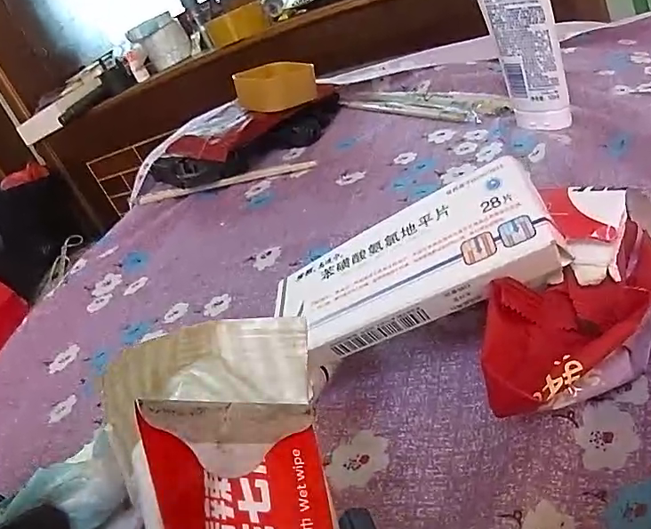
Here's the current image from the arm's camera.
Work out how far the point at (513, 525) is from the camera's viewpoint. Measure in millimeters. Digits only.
140
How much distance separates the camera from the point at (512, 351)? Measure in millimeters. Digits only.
156
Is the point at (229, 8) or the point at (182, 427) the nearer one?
point at (182, 427)
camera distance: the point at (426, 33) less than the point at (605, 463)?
no
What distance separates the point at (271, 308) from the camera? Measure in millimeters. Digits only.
287
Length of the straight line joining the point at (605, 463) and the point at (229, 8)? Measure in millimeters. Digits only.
999
